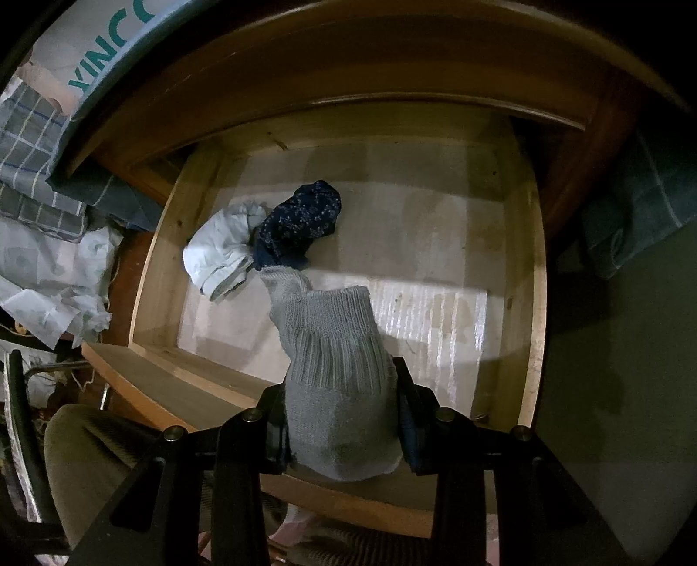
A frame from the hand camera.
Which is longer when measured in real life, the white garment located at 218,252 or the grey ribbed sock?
the white garment
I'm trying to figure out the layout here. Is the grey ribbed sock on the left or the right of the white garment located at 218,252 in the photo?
right
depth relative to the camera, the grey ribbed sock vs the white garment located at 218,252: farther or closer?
closer
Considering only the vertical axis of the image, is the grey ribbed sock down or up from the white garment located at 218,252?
down
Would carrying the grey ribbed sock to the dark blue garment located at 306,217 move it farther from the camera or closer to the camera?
farther
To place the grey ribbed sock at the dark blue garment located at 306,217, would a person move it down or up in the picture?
up
